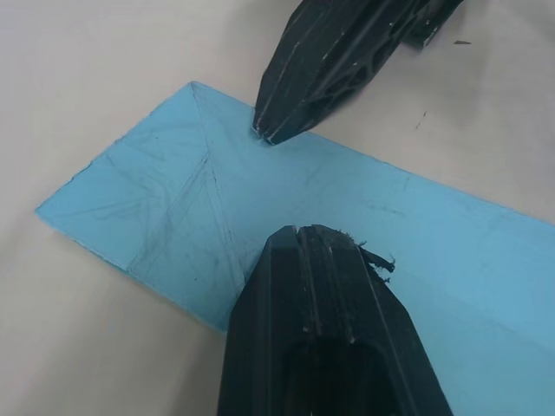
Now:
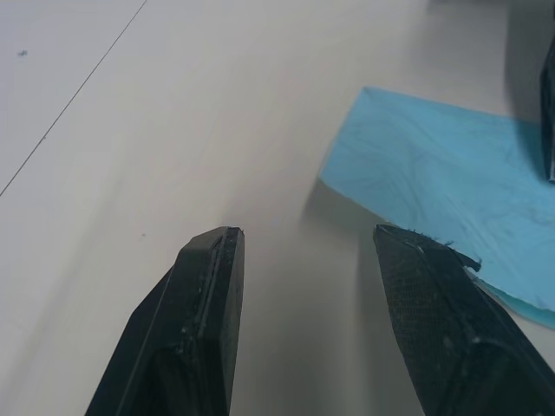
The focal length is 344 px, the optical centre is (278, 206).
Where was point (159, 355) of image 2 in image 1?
on the gripper
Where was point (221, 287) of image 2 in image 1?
on the gripper
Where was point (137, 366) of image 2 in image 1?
on the gripper
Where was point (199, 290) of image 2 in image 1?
on the gripper
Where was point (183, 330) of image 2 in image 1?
on the gripper
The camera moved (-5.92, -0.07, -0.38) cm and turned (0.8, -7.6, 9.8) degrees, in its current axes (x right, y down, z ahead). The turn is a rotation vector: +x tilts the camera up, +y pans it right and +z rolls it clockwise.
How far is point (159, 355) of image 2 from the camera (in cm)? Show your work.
Match in image 1: it moves with the camera, so can't triangulate
Depth by eye ≈ 5.6 cm
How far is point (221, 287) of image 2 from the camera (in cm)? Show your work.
Match in image 1: it moves with the camera, so can't triangulate
Depth by eye ≈ 6.6 cm
